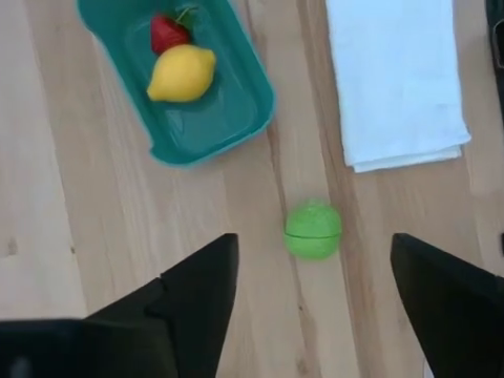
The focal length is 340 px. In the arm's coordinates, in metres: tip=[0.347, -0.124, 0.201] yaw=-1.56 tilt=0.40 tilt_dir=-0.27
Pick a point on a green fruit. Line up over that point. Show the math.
Green fruit: pixel (313, 229)
Spot straight below the gripper: (273, 220)
Gap right in the picture ≈ 0.029 m
Gap up in the picture ≈ -0.005 m
Picture right, in the arm's axes = (cos(yaw), sin(yaw)) = (cos(-1.56), sin(-1.56)) = (0.011, -1.000)
Picture up, in the arm's axes = (-sin(yaw), cos(yaw)) = (1.000, 0.011)
Move = gap right * picture right + gap up * picture up = 0.029 * (0.011, -1.000) + (-0.005) * (1.000, 0.011) = (-0.005, -0.029) m
Goal = tip + move = (0.347, -0.124) + (-0.005, -0.029) = (0.342, -0.153) m
Length of the move = sqrt((-0.005)^2 + (-0.029)^2) = 0.029 m
Lined up to begin with (within 0.02 m)? 0.029 >= 0.02, so no
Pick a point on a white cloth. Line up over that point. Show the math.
White cloth: pixel (393, 35)
Spot straight below the gripper: (273, 220)
Gap right in the picture ≈ 0.107 m
Gap up in the picture ≈ 0.169 m
Picture right, in the arm's axes = (cos(yaw), sin(yaw)) = (cos(-1.56), sin(-1.56)) = (0.011, -1.000)
Picture up, in the arm's axes = (-sin(yaw), cos(yaw)) = (1.000, 0.011)
Move = gap right * picture right + gap up * picture up = 0.107 * (0.011, -1.000) + 0.169 * (1.000, 0.011) = (0.170, -0.105) m
Goal = tip + move = (0.347, -0.124) + (0.170, -0.105) = (0.517, -0.229) m
Length of the move = sqrt(0.170^2 + (-0.105)^2) = 0.200 m
Lined up to begin with (within 0.02 m)? 0.200 >= 0.02, so no
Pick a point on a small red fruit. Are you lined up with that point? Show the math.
Small red fruit: pixel (171, 36)
Spot straight below the gripper: (273, 220)
Gap right in the picture ≈ -0.085 m
Gap up in the picture ≈ 0.151 m
Picture right, in the arm's axes = (cos(yaw), sin(yaw)) = (cos(-1.56), sin(-1.56)) = (0.011, -1.000)
Picture up, in the arm's axes = (-sin(yaw), cos(yaw)) = (1.000, 0.011)
Move = gap right * picture right + gap up * picture up = -0.085 * (0.011, -1.000) + 0.151 * (1.000, 0.011) = (0.150, 0.087) m
Goal = tip + move = (0.347, -0.124) + (0.150, 0.087) = (0.497, -0.037) m
Length of the move = sqrt(0.150^2 + 0.087^2) = 0.173 m
Lined up (within 0.02 m)? 0.173 >= 0.02, so no
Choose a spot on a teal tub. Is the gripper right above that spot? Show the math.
Teal tub: pixel (198, 127)
Spot straight below the gripper: (273, 220)
Gap right in the picture ≈ -0.067 m
Gap up in the picture ≈ 0.083 m
Picture right, in the arm's axes = (cos(yaw), sin(yaw)) = (cos(-1.56), sin(-1.56)) = (0.011, -1.000)
Picture up, in the arm's axes = (-sin(yaw), cos(yaw)) = (1.000, 0.011)
Move = gap right * picture right + gap up * picture up = -0.067 * (0.011, -1.000) + 0.083 * (1.000, 0.011) = (0.082, 0.068) m
Goal = tip + move = (0.347, -0.124) + (0.082, 0.068) = (0.429, -0.056) m
Length of the move = sqrt(0.082^2 + 0.068^2) = 0.107 m
Lined up (within 0.02 m)? 0.107 >= 0.02, so no
